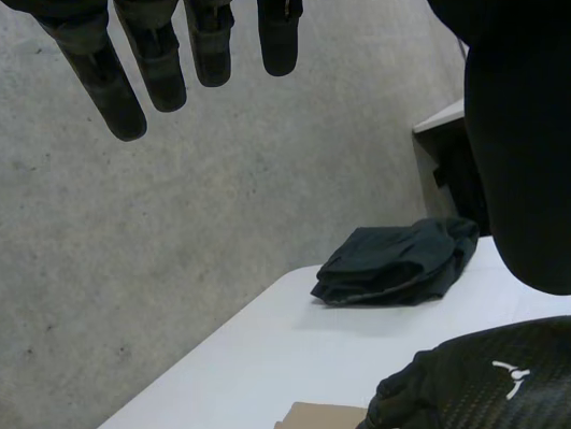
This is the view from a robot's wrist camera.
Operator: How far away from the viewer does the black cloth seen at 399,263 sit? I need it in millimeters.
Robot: 592 mm
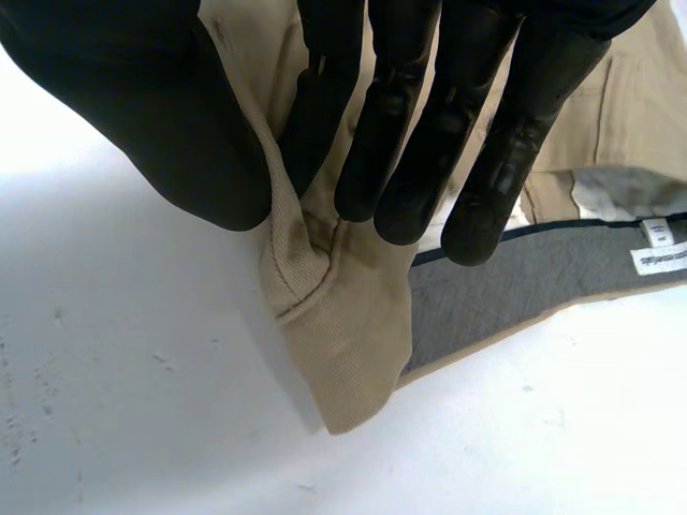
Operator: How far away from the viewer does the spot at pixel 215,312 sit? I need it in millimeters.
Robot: 143 mm
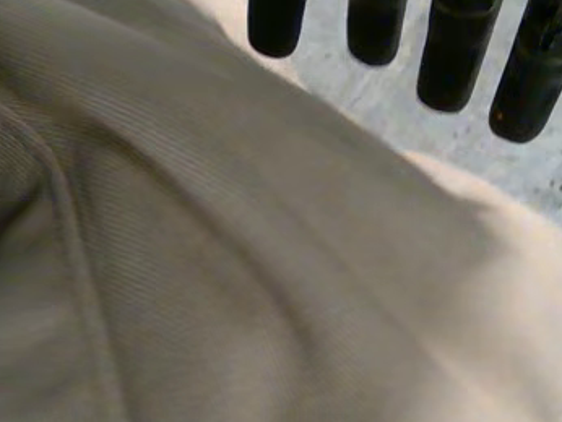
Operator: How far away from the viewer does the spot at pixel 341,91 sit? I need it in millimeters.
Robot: 659 mm
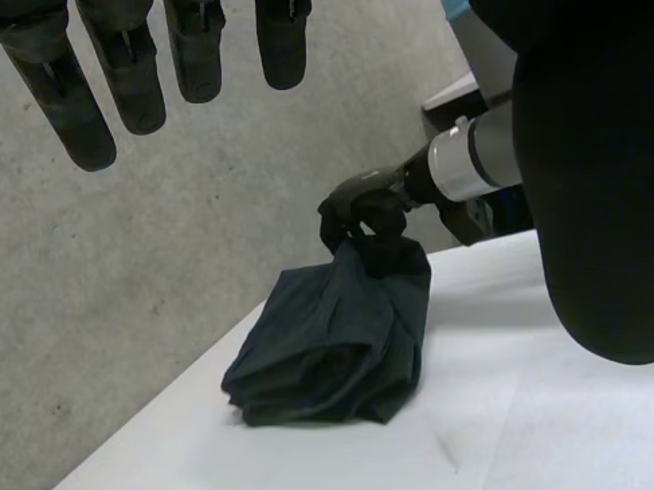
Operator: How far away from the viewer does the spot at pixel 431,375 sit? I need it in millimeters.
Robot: 487 mm
